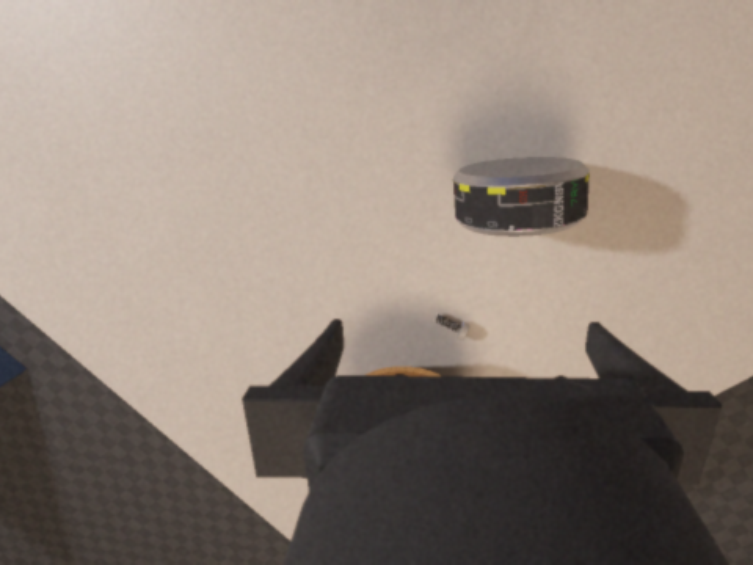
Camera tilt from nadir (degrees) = 25°
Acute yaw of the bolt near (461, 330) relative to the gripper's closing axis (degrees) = 27°
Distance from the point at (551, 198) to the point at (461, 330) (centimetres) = 15 centimetres
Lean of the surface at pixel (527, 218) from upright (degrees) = 89°
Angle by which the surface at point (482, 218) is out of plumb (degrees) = 54°
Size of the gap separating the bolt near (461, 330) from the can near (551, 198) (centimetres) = 9 centimetres
